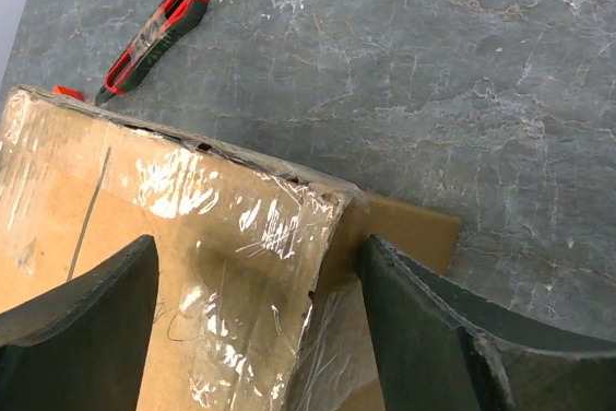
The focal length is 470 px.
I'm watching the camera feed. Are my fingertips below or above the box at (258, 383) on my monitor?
Above.
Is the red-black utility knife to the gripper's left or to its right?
Left.
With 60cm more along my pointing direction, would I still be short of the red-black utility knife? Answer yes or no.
No.
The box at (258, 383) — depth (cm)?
14.2cm.
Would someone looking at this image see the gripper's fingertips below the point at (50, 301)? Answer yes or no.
No.
